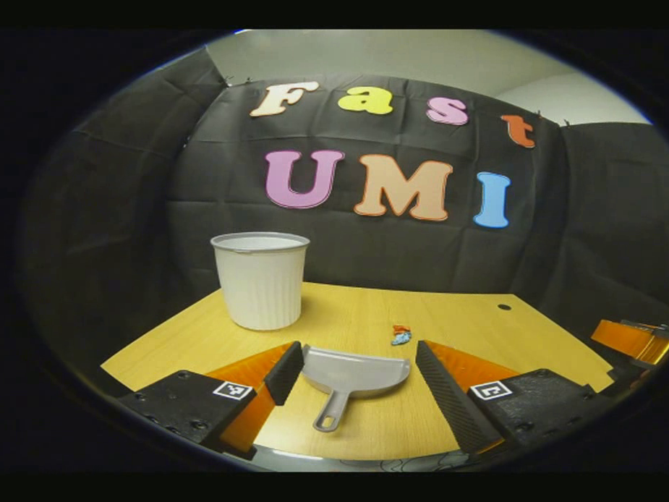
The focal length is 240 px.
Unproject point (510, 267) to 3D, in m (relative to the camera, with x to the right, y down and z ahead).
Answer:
(0.583, 0.063, 0.609)

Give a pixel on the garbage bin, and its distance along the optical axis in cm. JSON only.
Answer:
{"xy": [260, 280], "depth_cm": 36.9}

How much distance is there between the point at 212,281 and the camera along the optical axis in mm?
712

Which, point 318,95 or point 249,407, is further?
point 318,95

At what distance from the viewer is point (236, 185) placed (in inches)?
26.38

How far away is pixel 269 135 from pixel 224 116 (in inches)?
9.88

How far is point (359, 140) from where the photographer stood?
2.045ft

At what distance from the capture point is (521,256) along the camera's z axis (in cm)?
60.0

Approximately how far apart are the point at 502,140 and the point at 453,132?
20.2cm

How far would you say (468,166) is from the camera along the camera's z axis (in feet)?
1.96

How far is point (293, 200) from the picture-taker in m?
0.66

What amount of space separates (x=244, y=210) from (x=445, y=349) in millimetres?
694

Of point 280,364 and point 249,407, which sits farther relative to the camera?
point 280,364

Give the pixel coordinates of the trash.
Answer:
[400, 335]

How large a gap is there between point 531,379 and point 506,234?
742 millimetres

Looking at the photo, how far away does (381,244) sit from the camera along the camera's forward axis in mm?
647

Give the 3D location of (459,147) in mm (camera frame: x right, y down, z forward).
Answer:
(388, -384, 592)

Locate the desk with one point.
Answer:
(363, 320)

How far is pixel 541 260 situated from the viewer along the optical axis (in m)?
0.59

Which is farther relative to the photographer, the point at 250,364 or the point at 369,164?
the point at 369,164
